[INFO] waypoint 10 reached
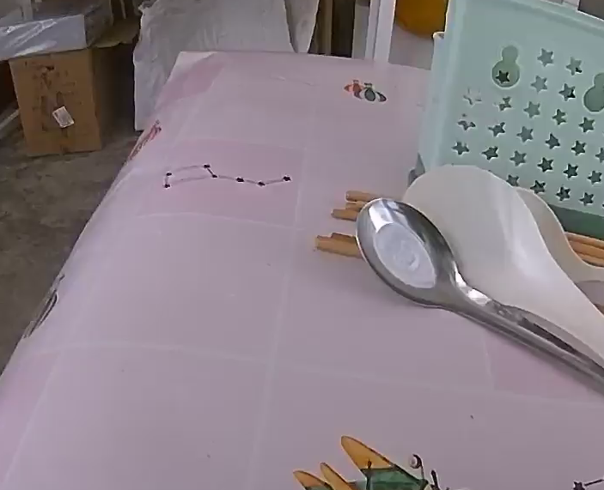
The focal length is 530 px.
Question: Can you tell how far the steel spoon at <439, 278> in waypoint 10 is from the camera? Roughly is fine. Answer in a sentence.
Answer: The steel spoon at <439, 278> in waypoint 10 is at a depth of 26 cm.

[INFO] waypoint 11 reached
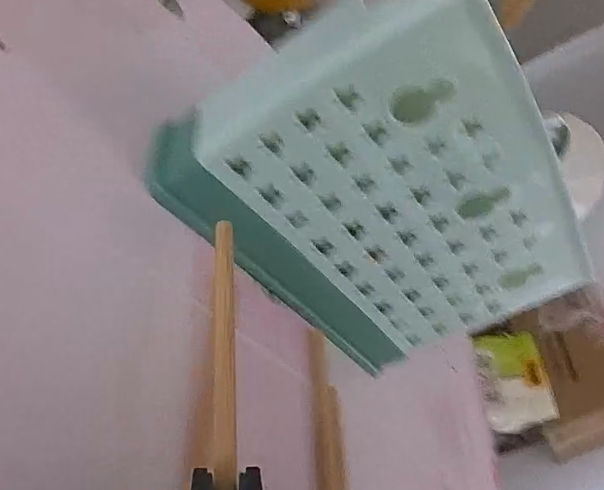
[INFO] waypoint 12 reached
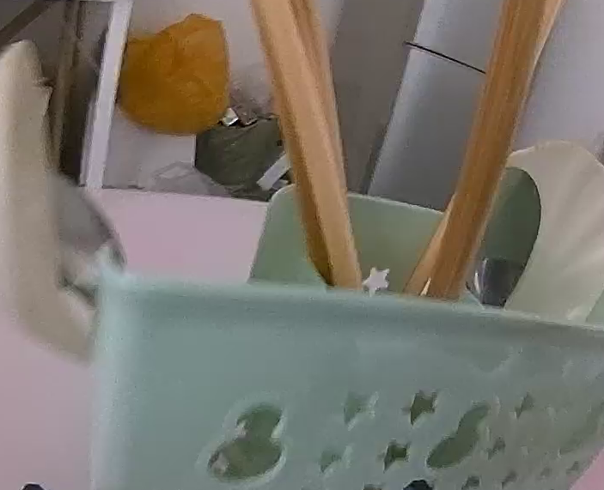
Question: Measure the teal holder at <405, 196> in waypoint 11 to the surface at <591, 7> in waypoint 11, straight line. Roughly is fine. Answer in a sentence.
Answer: The teal holder at <405, 196> in waypoint 11 and the surface at <591, 7> in waypoint 11 are 195 cm apart.

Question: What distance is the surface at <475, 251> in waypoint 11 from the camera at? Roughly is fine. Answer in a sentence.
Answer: The surface at <475, 251> in waypoint 11 is at a depth of 24 cm.

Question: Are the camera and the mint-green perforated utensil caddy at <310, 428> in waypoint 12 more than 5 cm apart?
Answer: Yes

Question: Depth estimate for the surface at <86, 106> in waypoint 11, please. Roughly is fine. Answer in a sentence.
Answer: The depth of the surface at <86, 106> in waypoint 11 is 19 cm.

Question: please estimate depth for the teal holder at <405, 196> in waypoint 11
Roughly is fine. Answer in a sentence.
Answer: The teal holder at <405, 196> in waypoint 11 sits 21 cm from the camera.

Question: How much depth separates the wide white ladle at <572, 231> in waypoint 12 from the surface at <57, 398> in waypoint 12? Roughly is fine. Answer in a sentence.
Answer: The depth gap between the wide white ladle at <572, 231> in waypoint 12 and the farther surface at <57, 398> in waypoint 12 is 6 cm.

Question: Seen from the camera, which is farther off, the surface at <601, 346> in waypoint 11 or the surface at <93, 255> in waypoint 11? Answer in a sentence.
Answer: Of the surface at <601, 346> in waypoint 11 and the surface at <93, 255> in waypoint 11, the more distant from the viewpoint is the surface at <601, 346> in waypoint 11.

